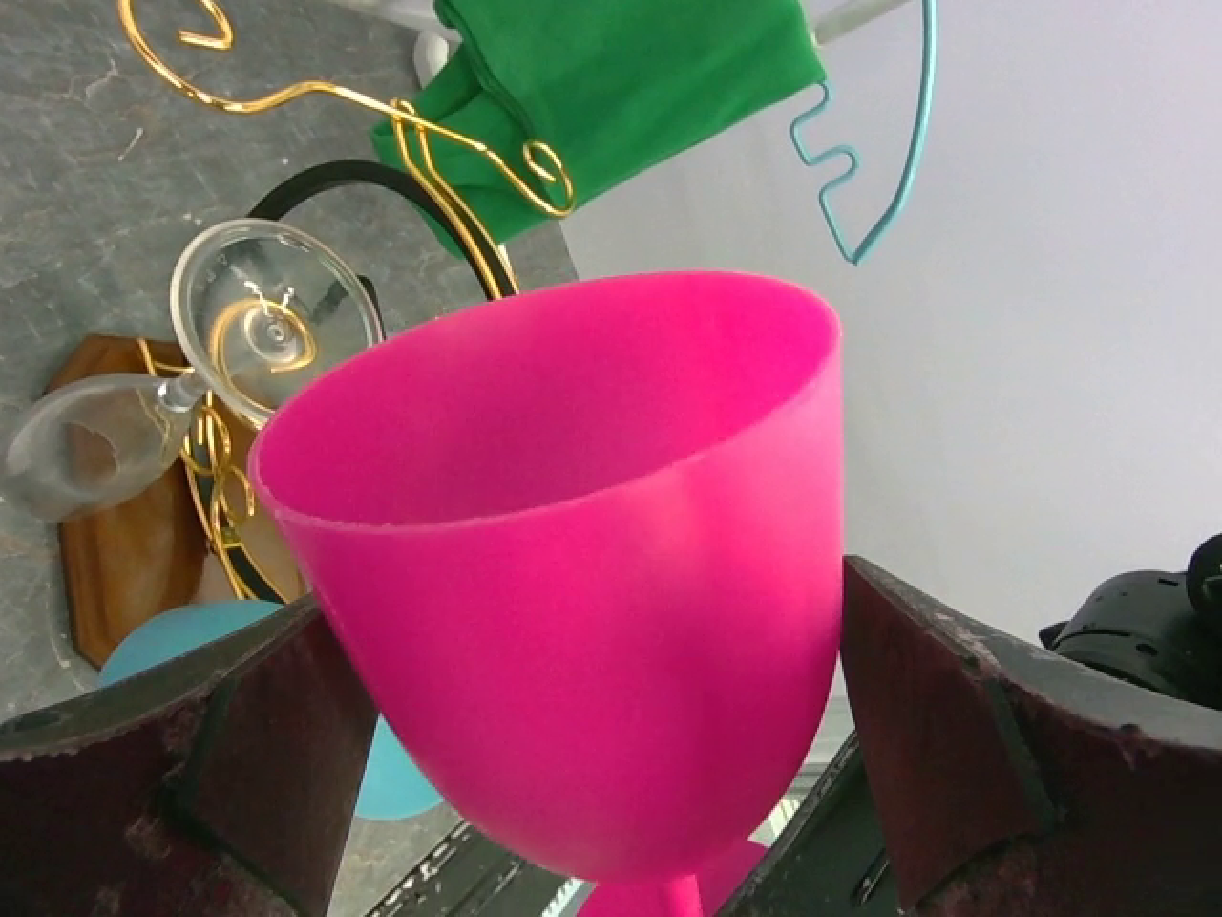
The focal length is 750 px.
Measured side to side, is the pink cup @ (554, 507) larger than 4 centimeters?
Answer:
Yes
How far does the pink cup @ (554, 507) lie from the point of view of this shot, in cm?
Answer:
7.6
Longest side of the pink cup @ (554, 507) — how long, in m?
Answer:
0.101
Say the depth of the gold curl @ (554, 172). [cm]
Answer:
51.6
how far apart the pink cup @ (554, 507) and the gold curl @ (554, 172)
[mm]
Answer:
487
